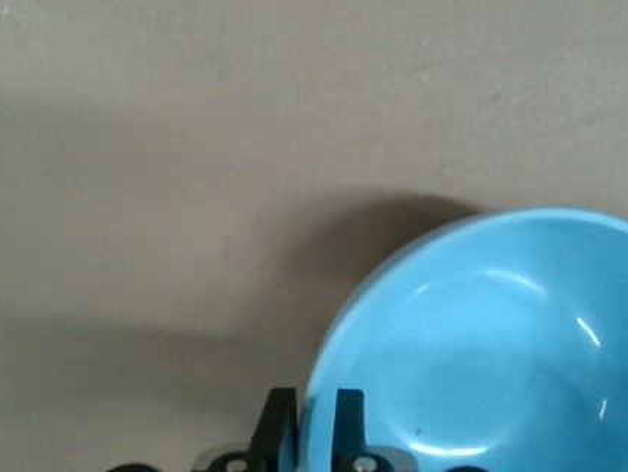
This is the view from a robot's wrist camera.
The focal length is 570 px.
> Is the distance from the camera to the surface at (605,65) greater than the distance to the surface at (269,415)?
yes
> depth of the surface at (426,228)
19.2cm
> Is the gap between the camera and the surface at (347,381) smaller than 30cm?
yes
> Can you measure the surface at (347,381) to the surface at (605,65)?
13.6cm
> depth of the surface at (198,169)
18.0cm
